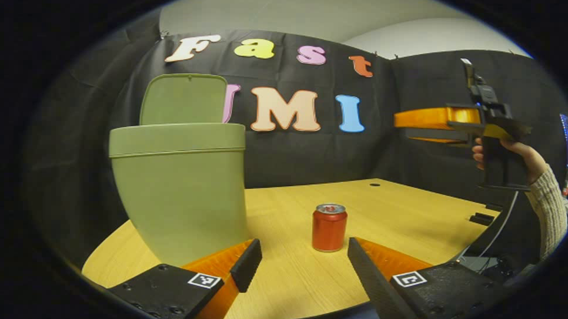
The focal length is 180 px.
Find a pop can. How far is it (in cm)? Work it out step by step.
Position in the image: (329, 227)
Endpoints: (312, 226), (345, 229)
Size in the image = √((345 − 312)² + (229 − 226)²) = 33 px
True size ≈ 6.0 cm
Depth = focal length × true size ÷ size in the image = 180 × 6.0 ÷ 33 = 32.7 cm
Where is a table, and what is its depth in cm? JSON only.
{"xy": [410, 215], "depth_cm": 49.5}
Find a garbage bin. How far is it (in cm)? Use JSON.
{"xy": [179, 191], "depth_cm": 19.4}
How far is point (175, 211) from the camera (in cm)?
19.5
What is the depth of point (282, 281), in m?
0.236
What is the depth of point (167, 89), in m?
0.297
